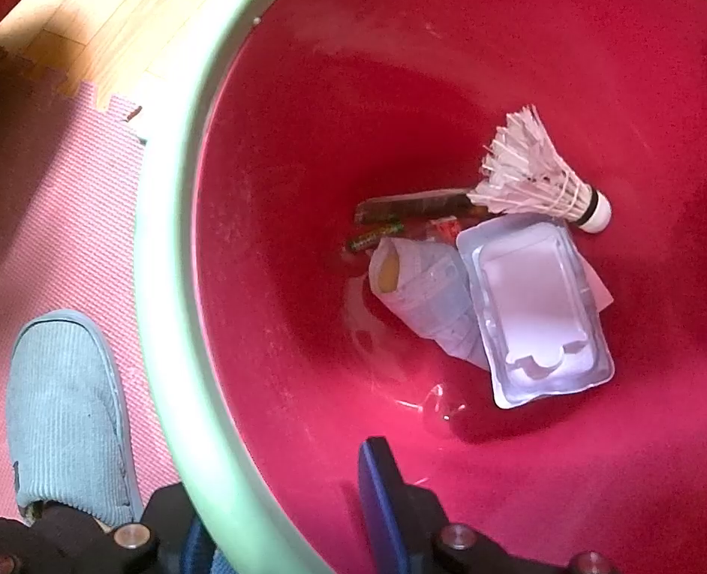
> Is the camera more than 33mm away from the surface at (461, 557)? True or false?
True
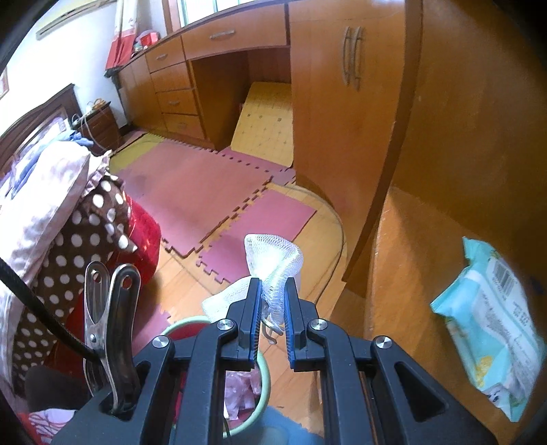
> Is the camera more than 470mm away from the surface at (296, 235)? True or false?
True
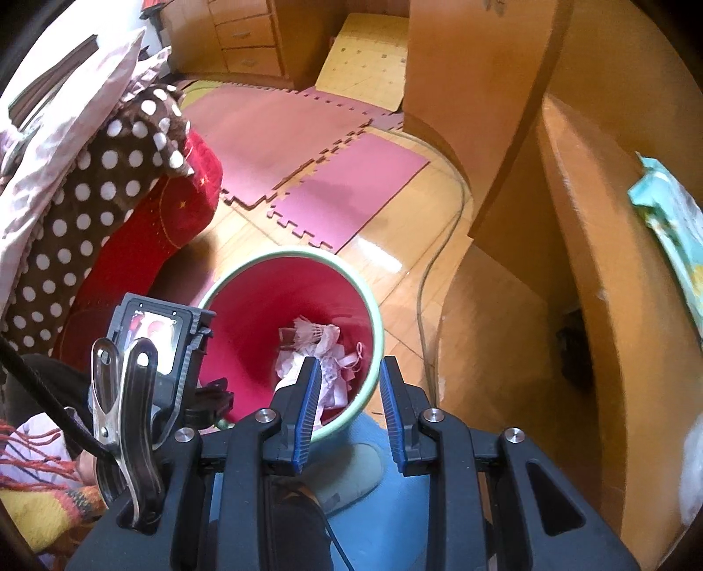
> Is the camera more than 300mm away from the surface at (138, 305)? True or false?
False
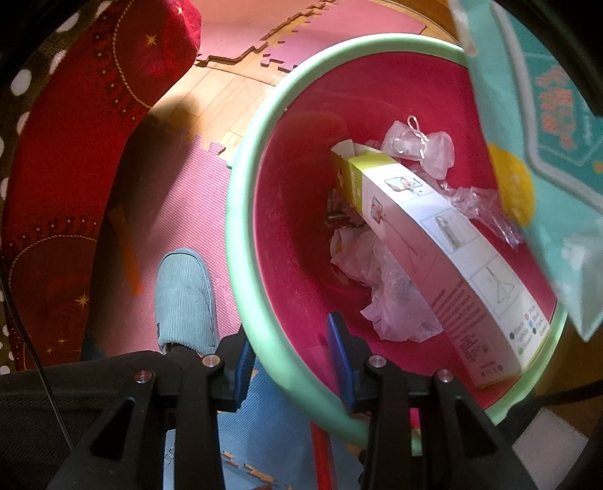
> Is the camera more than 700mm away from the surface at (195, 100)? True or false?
False
